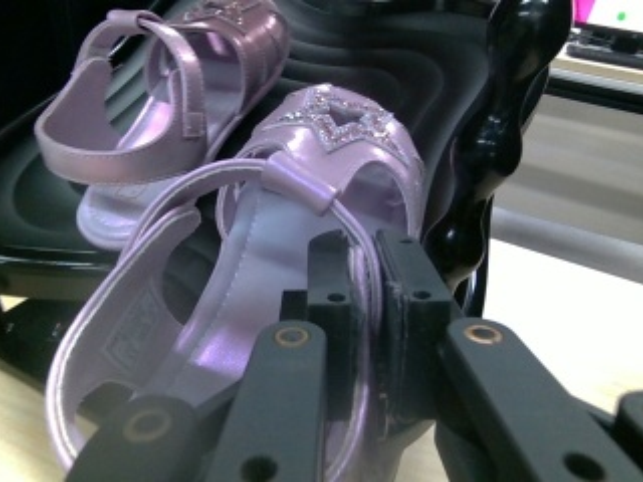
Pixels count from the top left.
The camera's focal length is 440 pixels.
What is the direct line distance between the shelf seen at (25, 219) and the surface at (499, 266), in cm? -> approximately 39.4 centimeters
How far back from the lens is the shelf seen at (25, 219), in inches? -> approximately 8.9 inches
